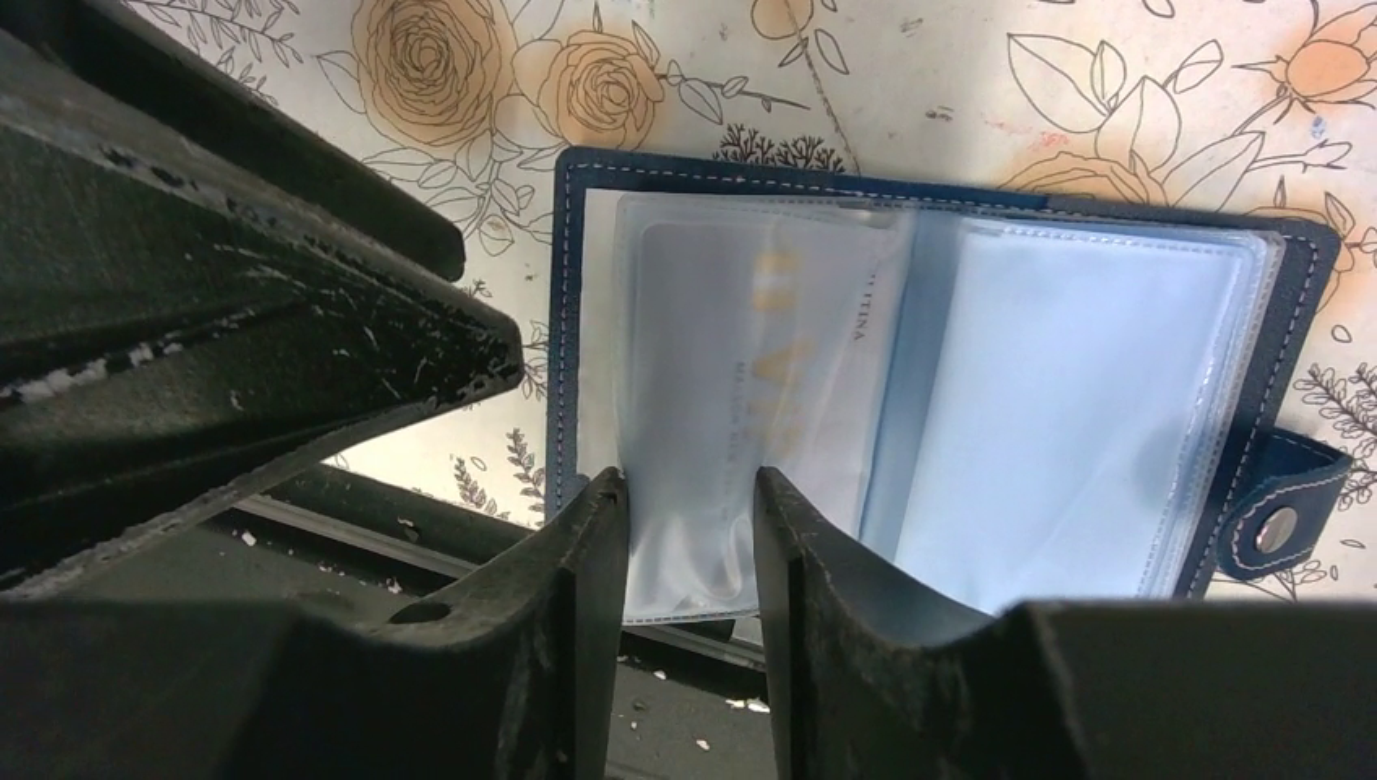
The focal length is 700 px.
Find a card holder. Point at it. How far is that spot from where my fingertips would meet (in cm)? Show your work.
Where the fingertips would meet: pixel (691, 484), depth ≈ 14.9 cm
Card holder: pixel (1030, 439), depth ≈ 14.4 cm
Forward = object depth - fingertip depth = 14.4 - 14.9 = -0.5 cm
Right of the fingertips ≈ 7.0 cm
Down from the fingertips ≈ -1.0 cm
Distance = √(forward² + right² + down²) = √((-0.5)² + 7.0² + (-1.0)²) = 7.1 cm
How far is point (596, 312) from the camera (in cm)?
15.5
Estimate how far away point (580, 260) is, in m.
0.15
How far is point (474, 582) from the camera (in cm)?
8.8
